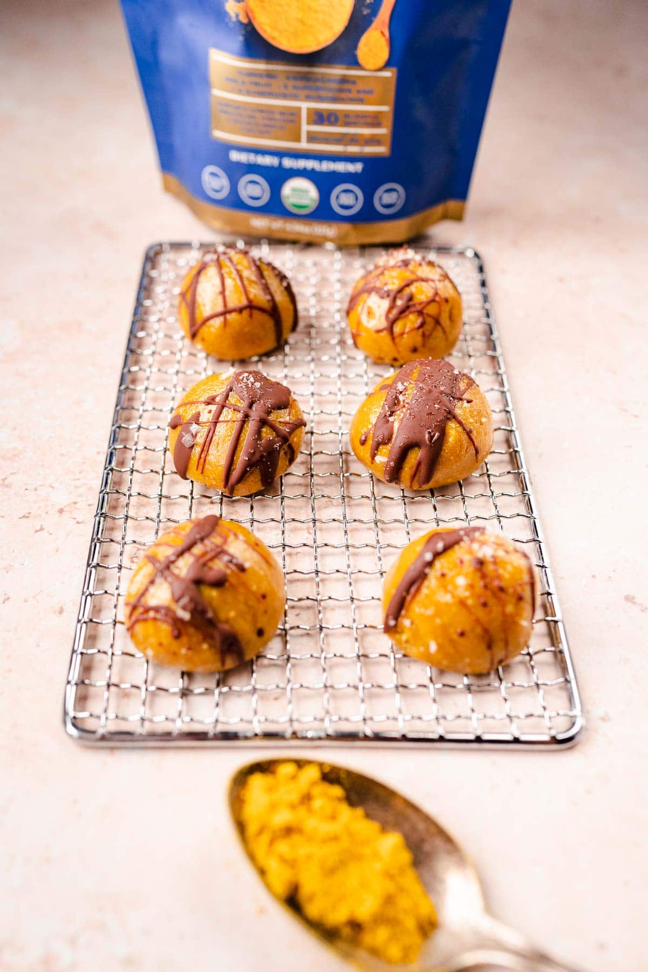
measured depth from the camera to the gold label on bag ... 18.6 in
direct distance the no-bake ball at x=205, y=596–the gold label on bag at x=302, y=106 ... 8.8 in
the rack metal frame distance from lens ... 15.5 in
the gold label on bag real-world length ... 2.8 in
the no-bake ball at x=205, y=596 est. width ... 1.7 in
